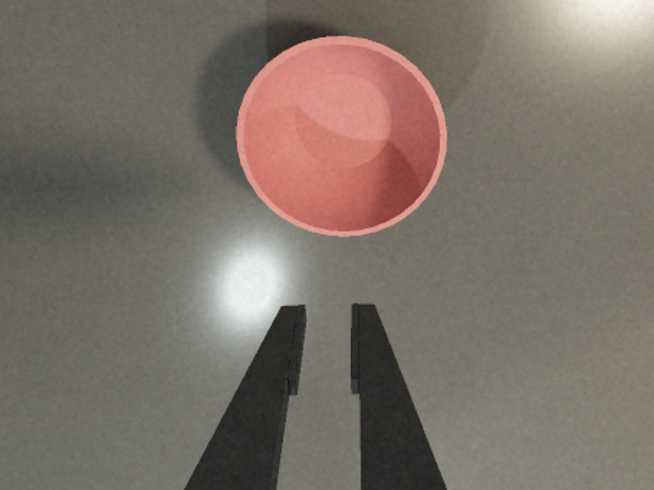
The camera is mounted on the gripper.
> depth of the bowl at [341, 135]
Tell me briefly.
Approximately 9.5 inches.
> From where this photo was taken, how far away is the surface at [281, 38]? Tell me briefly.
Roughly 8.7 inches.
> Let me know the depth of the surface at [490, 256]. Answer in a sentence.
I'd say 11.2 inches.
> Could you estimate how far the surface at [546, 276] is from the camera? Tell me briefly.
Depth: 11.5 inches.
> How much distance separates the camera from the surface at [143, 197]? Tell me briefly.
Close to 10.7 inches.
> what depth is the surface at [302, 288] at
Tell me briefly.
12.0 inches or so.
